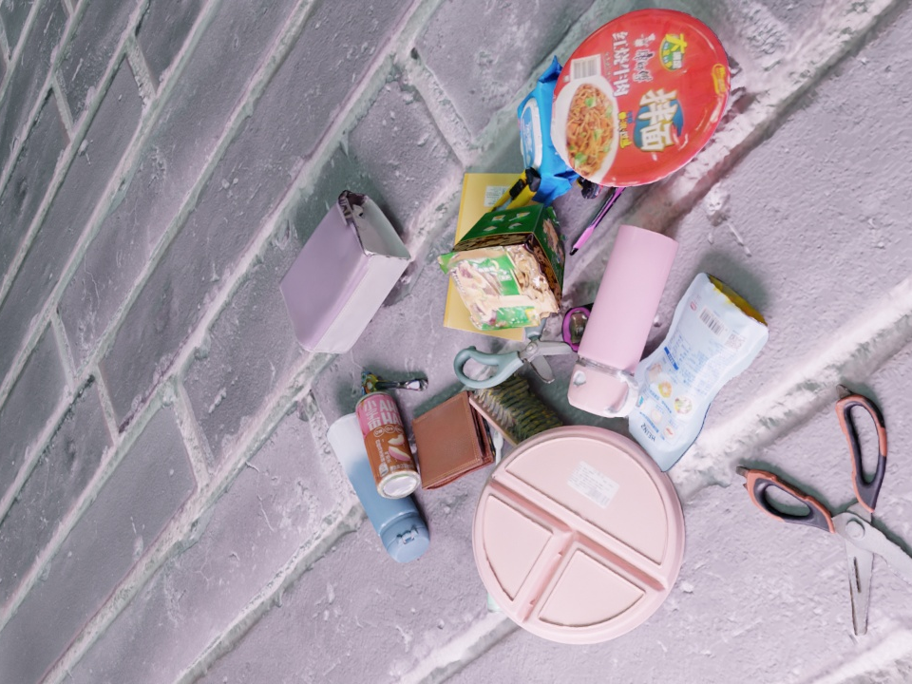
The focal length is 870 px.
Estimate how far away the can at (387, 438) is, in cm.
117.0
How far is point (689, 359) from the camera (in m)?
0.88
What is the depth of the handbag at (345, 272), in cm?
124.5
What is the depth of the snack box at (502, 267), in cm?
99.9
